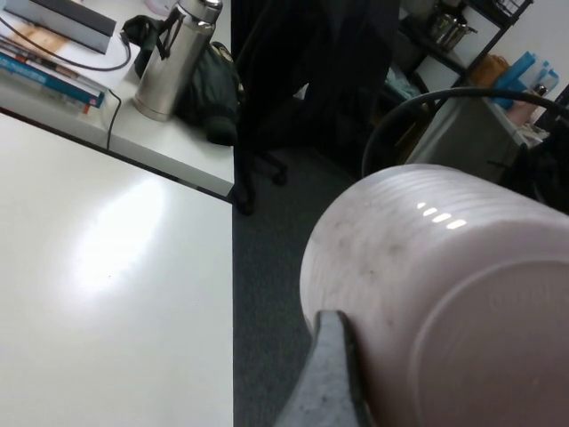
<question>Calculate the distance from point [37, 295] to point [190, 113]. Give it in centimetres. A rough figure will do. Say it as you would aloud.</question>
<answer>Fifty-two centimetres</answer>
<question>Looking at this photo, what's the depth of point [74, 73]? Give it in centimetres. A rough figure will do. Say it as you would aloud.</question>
<answer>Eighty-five centimetres</answer>
<question>Can you tell how far point [186, 108] is from the camera? Give it in centimetres. A rough figure will do. Say it as you would aloud.</question>
<answer>One hundred two centimetres</answer>
<question>Depth-wise, point [208, 267] or point [190, 113]: which comes first?</question>
<answer>Point [208, 267]</answer>
<question>Check: point [121, 270] nearer than 120 centimetres to camera?</question>
<answer>Yes</answer>
